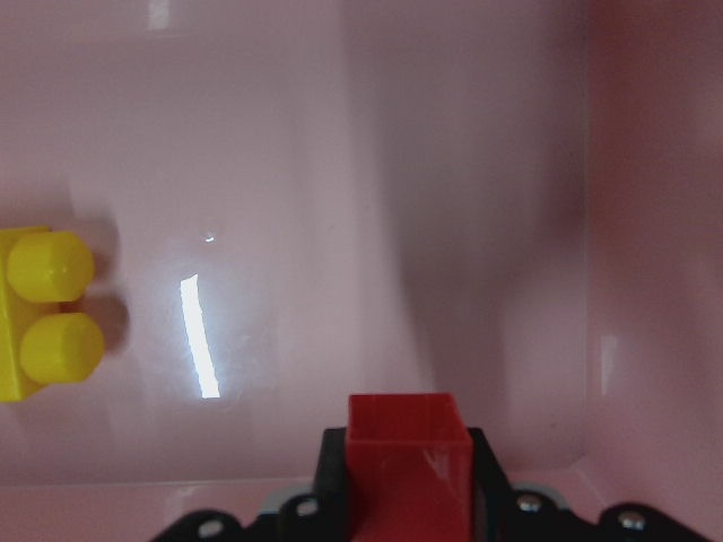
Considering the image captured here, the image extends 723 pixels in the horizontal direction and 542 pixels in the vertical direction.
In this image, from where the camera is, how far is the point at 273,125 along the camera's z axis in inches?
8.28

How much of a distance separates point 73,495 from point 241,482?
7.4 centimetres

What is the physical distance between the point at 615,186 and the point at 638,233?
0.023 m

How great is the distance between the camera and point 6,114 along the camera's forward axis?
0.695 ft

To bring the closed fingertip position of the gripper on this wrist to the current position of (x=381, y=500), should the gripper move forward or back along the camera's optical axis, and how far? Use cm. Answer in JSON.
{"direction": "back", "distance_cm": 3.1}

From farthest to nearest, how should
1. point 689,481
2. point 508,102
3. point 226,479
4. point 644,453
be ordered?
point 226,479, point 508,102, point 644,453, point 689,481

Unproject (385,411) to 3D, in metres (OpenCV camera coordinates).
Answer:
(0.005, 0.043, 0.154)

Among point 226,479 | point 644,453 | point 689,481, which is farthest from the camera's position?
point 226,479

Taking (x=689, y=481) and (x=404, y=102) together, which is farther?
(x=404, y=102)

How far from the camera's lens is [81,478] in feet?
0.759

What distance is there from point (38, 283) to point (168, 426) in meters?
0.080

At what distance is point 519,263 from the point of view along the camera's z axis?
0.215 meters

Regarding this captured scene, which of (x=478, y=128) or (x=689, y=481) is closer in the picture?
(x=689, y=481)

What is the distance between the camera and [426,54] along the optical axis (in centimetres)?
20.6

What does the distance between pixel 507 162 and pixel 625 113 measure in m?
0.045

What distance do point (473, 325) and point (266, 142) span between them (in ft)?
0.374

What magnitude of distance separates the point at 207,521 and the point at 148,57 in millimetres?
179

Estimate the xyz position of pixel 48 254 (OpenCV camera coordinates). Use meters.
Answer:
(-0.117, -0.005, 0.190)

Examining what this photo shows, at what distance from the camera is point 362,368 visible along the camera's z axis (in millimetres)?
222

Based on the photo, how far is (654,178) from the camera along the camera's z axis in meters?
0.168

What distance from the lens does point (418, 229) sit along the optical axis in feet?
0.704

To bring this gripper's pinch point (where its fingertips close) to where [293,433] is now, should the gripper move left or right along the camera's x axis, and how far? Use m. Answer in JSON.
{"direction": "left", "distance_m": 0.043}

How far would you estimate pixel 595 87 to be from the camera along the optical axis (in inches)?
7.96

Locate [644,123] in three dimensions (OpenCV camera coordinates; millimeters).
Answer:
(91, -48, 172)

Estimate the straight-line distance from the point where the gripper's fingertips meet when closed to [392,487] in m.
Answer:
0.032

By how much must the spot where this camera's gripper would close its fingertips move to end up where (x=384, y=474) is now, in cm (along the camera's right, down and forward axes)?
(-0.7, -0.9, -3.1)

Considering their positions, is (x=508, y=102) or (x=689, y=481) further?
(x=508, y=102)
